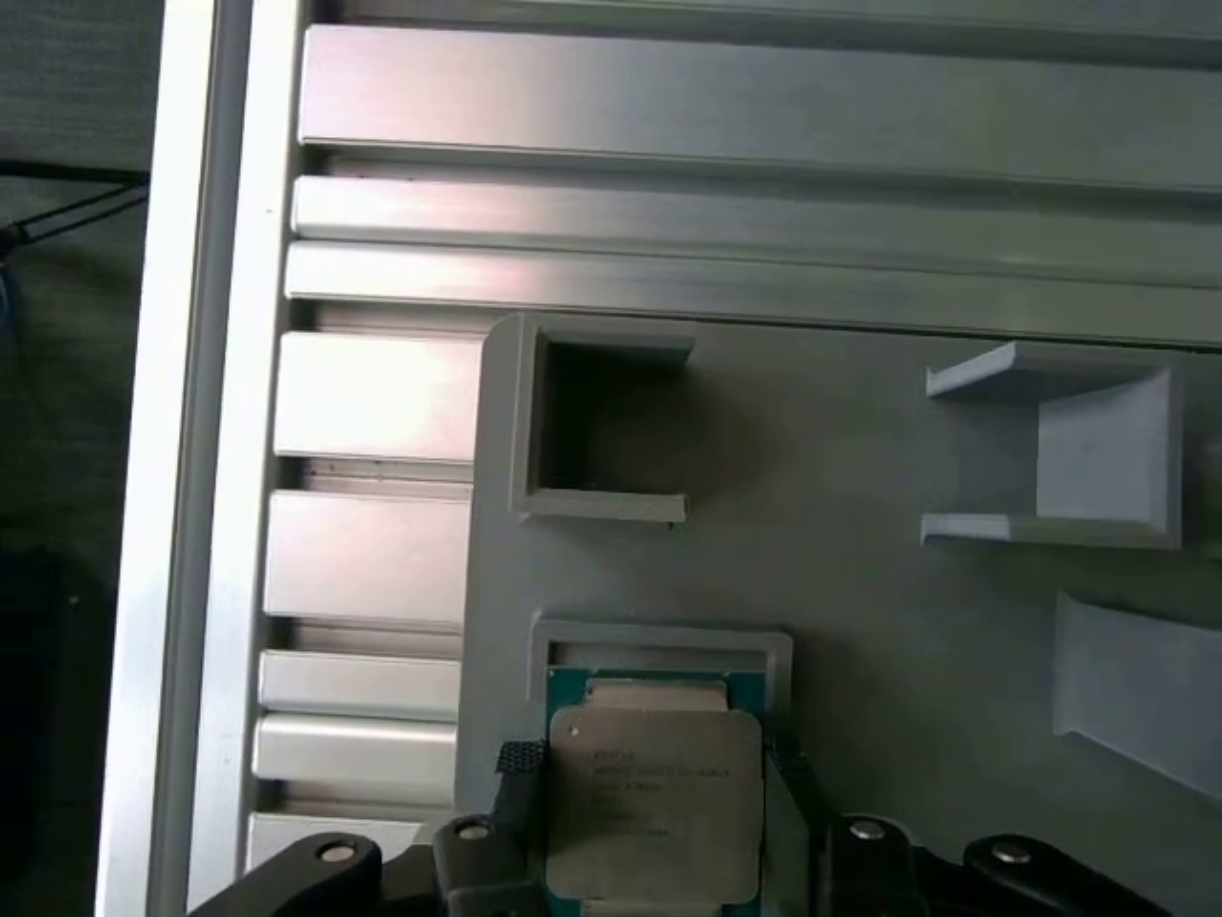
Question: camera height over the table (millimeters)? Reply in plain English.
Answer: It's 189 mm up.

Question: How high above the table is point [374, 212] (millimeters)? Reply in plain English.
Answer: It's 0 mm up.

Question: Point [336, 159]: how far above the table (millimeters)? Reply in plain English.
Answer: Its height is 0 mm.

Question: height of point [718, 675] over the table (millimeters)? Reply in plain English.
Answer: Its height is 23 mm.

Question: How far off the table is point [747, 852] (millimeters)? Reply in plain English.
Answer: It's 38 mm up.

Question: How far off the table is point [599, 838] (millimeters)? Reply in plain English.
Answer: It's 39 mm up.

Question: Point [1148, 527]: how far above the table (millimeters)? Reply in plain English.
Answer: Its height is 45 mm.

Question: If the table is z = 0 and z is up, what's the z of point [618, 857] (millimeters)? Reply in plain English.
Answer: It's 39 mm up.

